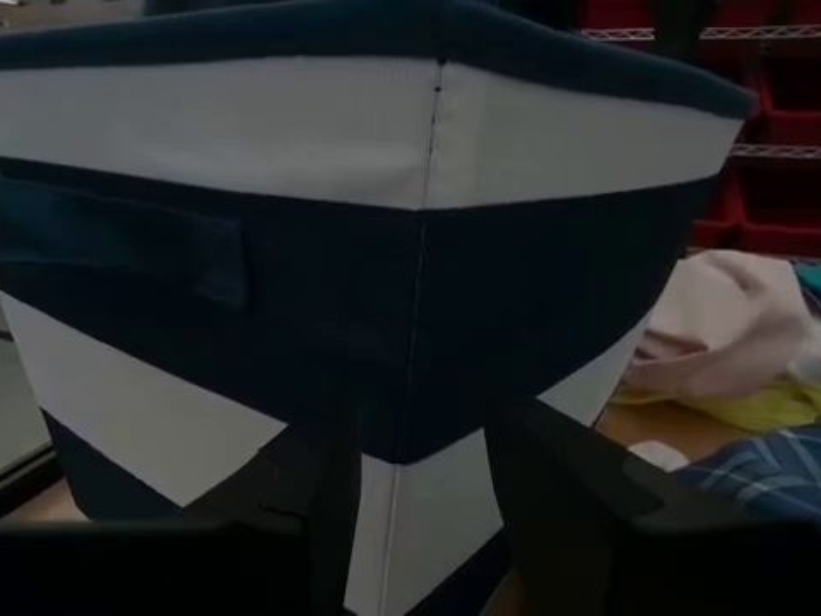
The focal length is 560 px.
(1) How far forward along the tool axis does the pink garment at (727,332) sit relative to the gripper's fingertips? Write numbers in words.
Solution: Thirty centimetres
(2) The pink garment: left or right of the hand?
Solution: Right
